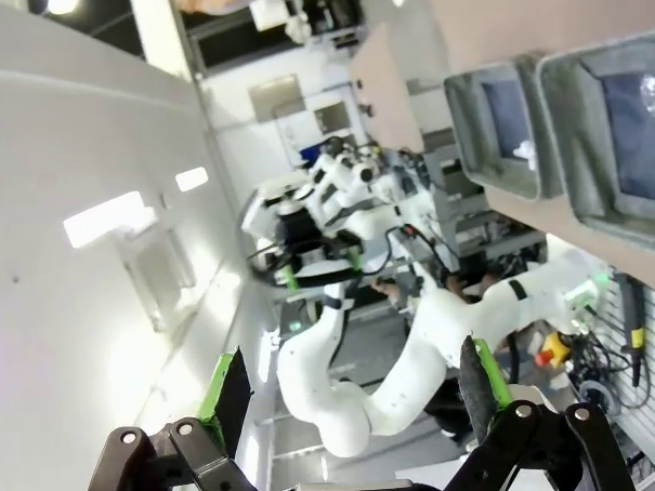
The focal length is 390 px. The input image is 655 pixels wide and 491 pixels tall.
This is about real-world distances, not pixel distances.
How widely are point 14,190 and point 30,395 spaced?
98.7 centimetres

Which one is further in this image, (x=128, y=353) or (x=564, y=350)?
(x=128, y=353)

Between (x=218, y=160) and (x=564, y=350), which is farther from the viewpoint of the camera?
(x=218, y=160)

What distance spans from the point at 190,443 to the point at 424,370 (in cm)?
74.4

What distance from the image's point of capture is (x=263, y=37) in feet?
17.63

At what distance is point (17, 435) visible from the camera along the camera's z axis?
1.05m

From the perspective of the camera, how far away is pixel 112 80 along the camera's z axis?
9.524 ft

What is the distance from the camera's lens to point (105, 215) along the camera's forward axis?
2.32 metres

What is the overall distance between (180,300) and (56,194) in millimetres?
1375

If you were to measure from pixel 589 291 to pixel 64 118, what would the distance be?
2.83m

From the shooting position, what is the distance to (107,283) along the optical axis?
6.911 feet

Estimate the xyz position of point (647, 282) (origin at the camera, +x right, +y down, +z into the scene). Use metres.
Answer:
(0.438, 0.049, 0.413)

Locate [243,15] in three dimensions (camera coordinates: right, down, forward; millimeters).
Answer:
(-1264, -3443, 5153)

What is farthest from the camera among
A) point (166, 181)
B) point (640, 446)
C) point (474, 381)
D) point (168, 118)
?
point (168, 118)

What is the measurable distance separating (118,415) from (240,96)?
496.8 centimetres

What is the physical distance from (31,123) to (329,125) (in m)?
4.46

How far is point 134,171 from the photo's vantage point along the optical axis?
9.694 ft

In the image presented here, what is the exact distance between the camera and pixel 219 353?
3.24m

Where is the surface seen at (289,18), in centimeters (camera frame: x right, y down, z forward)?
(-48.0, -285.7, 442.0)

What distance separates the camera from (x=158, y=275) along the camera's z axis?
2.80 metres

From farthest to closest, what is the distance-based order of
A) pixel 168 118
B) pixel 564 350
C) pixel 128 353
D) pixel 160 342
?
pixel 168 118
pixel 160 342
pixel 128 353
pixel 564 350

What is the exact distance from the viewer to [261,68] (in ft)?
18.06

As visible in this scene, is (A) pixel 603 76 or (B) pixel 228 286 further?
(B) pixel 228 286
